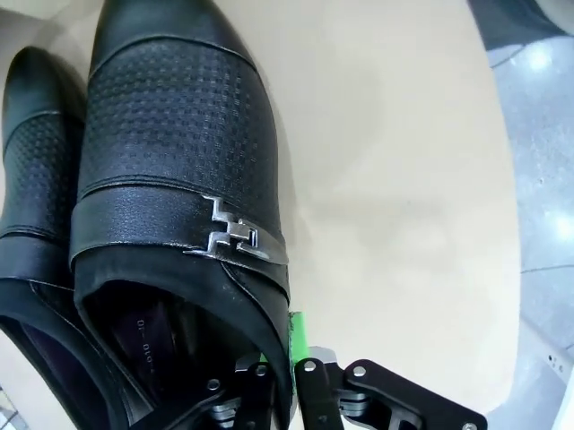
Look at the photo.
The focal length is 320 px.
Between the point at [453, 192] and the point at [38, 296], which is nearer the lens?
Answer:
the point at [38, 296]
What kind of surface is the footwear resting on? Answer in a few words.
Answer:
A smooth, cream-coloured tabletop
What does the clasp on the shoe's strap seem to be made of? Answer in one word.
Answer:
Metal
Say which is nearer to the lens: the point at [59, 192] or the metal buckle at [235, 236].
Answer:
the metal buckle at [235, 236]
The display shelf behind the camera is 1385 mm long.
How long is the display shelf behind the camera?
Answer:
1385 mm
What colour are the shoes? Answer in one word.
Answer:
Black
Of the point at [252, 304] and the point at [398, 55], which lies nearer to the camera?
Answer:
the point at [252, 304]
